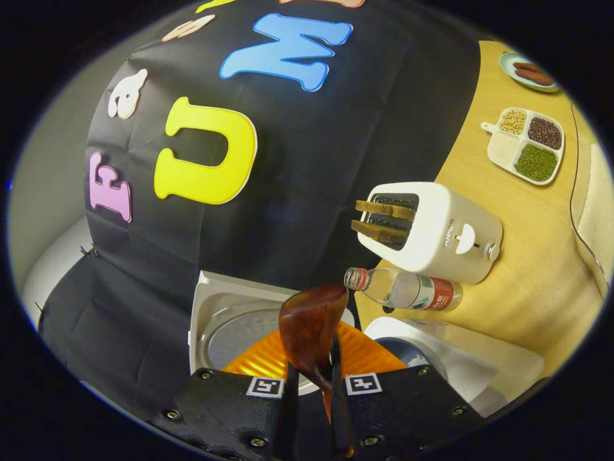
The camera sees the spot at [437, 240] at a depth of 0.181m.
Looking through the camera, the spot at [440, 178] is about 0.395m away.
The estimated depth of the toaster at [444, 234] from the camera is 0.179m.
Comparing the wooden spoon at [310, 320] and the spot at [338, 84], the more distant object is the spot at [338, 84].
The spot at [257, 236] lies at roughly 0.550m from the camera.
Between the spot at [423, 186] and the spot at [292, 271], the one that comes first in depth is the spot at [423, 186].
